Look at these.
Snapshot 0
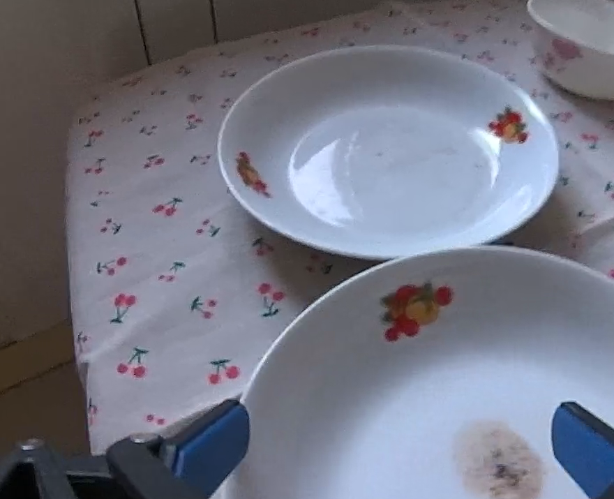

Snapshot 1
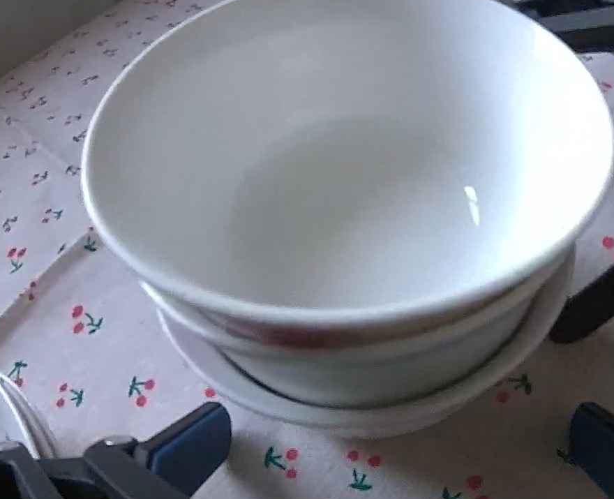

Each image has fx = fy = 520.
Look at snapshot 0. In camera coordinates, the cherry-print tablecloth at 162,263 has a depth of 10.2 inches.
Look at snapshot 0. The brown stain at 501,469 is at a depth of 6.7 inches.
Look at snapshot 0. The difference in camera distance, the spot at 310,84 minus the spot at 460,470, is 5.6 inches.
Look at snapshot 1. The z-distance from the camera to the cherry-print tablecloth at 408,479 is 5.6 inches.
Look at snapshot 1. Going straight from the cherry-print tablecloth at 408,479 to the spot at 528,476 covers 1.4 inches.
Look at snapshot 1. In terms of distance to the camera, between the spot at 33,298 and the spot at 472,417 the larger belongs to the spot at 33,298.
